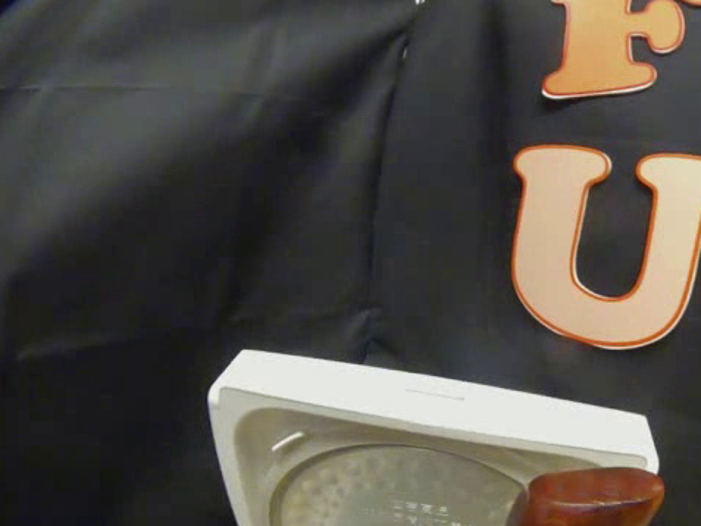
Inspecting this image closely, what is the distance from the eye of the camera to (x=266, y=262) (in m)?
0.757

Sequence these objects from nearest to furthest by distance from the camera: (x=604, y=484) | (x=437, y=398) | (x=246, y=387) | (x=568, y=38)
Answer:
1. (x=604, y=484)
2. (x=437, y=398)
3. (x=246, y=387)
4. (x=568, y=38)

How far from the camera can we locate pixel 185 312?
2.194 feet

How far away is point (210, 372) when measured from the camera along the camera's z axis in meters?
0.693

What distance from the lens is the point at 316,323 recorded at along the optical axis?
82.1cm

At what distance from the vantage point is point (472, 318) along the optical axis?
2.442 feet

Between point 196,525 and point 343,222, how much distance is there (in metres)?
0.639

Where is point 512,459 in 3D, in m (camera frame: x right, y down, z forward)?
(0.068, 0.098, 0.180)

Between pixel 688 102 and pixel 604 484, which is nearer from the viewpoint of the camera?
pixel 604 484

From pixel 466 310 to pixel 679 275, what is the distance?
35.6cm

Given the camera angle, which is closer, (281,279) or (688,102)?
(688,102)

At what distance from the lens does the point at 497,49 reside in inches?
30.31

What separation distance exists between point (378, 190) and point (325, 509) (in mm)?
742

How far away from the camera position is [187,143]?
2.132 ft

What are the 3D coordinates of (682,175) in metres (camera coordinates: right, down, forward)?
(0.403, -0.155, 0.489)

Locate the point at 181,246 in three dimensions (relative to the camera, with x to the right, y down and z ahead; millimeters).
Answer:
(-252, -41, 660)

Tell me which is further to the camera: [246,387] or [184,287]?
[184,287]

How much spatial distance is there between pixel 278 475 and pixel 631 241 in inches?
21.17

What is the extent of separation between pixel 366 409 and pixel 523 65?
0.742 metres

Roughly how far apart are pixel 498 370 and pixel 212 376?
1.498 feet

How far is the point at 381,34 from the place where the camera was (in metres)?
0.862

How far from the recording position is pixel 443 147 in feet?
2.668

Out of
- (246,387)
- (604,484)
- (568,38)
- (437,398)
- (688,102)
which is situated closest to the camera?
(604,484)
